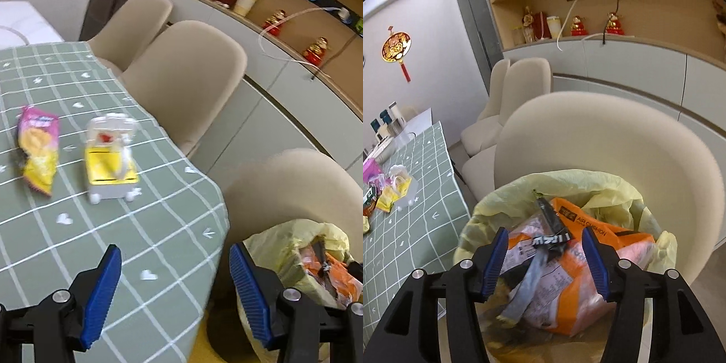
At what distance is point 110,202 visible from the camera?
27.3cm

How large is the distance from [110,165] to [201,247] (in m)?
0.145

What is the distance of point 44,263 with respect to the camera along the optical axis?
19.6 centimetres

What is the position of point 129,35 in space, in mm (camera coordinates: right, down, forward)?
(-251, -726, 1026)

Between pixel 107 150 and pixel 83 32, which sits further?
pixel 83 32

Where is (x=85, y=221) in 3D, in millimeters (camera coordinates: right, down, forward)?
(-103, 43, 245)

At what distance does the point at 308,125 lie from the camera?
76.8cm

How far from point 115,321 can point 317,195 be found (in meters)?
0.377

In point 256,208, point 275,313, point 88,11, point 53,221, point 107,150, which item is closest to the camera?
point 275,313

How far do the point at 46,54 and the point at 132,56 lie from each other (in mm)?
701

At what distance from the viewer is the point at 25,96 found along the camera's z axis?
12.55 inches

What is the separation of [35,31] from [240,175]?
2.187ft

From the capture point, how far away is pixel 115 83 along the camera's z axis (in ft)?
1.452

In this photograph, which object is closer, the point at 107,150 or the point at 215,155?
the point at 107,150

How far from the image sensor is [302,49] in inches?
35.35

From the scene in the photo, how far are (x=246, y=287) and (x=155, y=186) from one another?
0.243 m

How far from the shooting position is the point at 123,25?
1037 mm

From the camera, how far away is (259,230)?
0.416m

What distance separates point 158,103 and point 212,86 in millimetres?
232

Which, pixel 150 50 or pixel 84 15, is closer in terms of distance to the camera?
pixel 150 50

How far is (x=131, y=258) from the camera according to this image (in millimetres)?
240

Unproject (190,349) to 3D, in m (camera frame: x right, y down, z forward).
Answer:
(0.010, 0.170, 0.203)

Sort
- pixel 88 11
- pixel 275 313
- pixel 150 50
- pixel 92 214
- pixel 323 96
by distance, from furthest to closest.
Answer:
pixel 88 11 → pixel 150 50 → pixel 323 96 → pixel 92 214 → pixel 275 313
